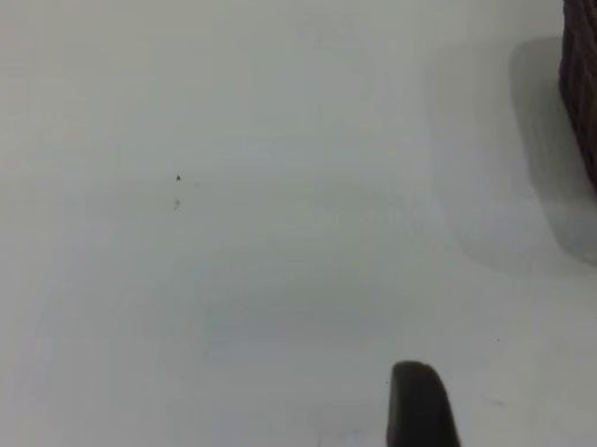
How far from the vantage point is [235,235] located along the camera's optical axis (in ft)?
1.61

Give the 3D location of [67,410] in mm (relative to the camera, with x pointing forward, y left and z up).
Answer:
(435, 142, -115)

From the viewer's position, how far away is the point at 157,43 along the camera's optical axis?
57.8 centimetres

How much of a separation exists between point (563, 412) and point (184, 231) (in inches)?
10.65

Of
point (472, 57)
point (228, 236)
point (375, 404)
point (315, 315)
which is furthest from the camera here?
point (472, 57)

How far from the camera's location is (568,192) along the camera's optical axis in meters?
0.50

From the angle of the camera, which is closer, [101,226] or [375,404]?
[375,404]

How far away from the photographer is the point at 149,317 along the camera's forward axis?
1.521ft

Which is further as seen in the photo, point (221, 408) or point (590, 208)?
point (590, 208)

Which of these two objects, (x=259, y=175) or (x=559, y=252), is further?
(x=259, y=175)

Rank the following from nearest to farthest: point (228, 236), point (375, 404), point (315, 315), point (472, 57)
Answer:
point (375, 404), point (315, 315), point (228, 236), point (472, 57)

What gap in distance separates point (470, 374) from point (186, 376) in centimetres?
17.7

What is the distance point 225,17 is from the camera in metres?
0.59

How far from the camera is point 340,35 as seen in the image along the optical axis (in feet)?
1.90

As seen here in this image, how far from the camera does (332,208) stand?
501mm

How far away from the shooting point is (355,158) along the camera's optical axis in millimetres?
521

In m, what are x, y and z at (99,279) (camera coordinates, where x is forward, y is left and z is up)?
(0.478, 0.134, -0.038)

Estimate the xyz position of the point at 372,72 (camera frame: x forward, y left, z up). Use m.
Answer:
(0.559, -0.057, 0.117)

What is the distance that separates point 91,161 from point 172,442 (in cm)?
21.7

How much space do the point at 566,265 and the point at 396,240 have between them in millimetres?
112

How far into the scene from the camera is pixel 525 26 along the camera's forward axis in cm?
57.8

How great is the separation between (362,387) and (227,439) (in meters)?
0.09

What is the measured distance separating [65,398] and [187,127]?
0.706ft
